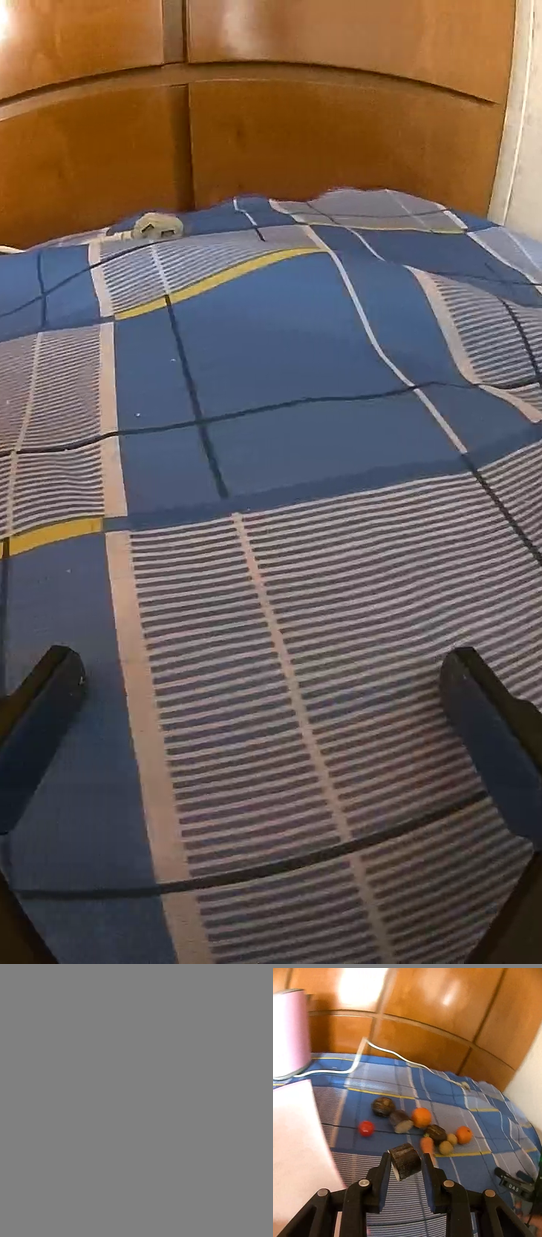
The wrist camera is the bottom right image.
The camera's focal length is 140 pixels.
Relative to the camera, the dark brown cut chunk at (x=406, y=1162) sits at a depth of 12.1 centimeters.
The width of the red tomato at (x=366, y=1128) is 2.8 centimeters.
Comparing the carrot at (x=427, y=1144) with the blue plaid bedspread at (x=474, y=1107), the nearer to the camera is the carrot.
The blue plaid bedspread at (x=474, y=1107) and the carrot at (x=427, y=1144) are 26.1 centimeters apart.
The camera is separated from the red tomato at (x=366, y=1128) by 21.3 centimeters.
